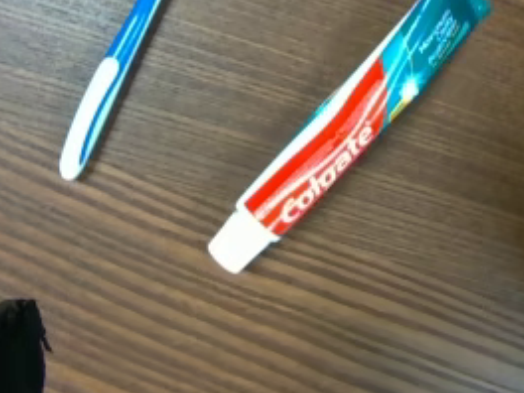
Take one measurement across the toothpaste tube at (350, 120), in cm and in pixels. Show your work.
True span ≈ 2.2 cm
Edge pixels: (328, 100), (372, 140)
Span in pixels = √((372 − 328)² + (140 − 100)²) = 59 px
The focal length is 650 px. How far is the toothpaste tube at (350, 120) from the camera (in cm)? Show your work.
Distance = focal length × true span / span in pixels = 650 × 2.2 / 59 = 24.2 cm
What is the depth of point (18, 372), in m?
0.089
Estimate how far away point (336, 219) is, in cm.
25.8
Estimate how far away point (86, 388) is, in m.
0.252
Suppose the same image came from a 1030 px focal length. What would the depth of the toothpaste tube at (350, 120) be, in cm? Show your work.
Distance = focal length × true span / span in pixels = 1030 × 2.2 / 59 = 38.4 cm
